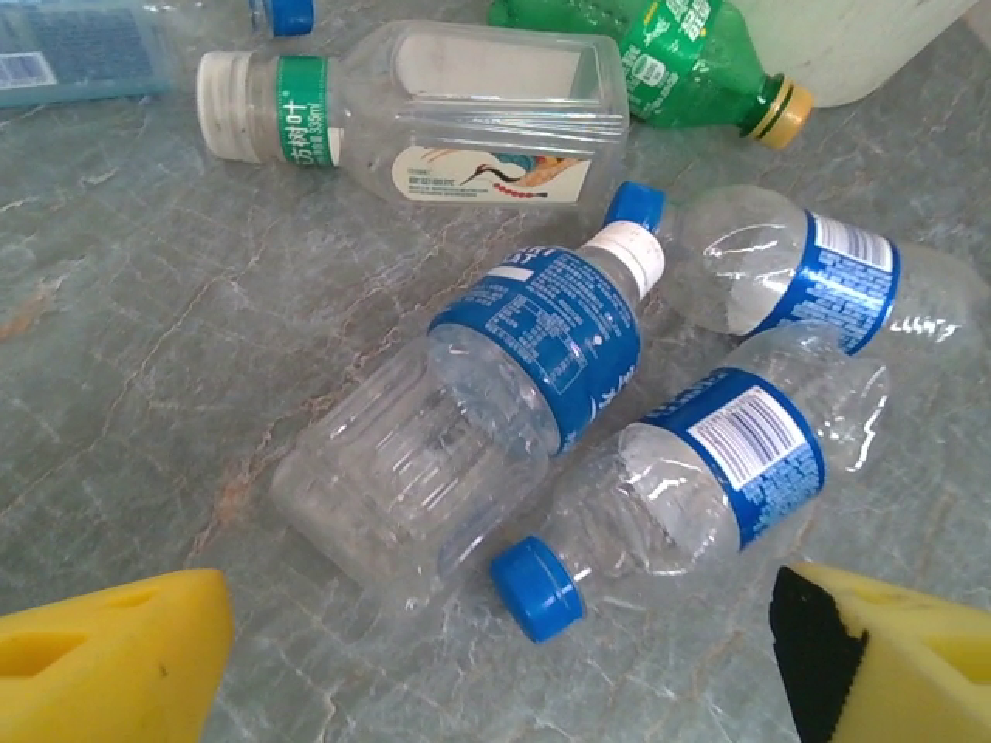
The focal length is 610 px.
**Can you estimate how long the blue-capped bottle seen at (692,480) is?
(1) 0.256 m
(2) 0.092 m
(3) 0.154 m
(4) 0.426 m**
(3)

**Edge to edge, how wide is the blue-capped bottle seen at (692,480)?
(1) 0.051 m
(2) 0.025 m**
(1)

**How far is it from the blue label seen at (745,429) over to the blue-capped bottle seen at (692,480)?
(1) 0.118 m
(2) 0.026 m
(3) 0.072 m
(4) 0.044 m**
(2)

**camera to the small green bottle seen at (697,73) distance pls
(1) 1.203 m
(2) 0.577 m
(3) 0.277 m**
(3)

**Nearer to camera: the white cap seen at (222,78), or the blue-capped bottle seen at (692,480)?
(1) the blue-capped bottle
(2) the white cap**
(1)

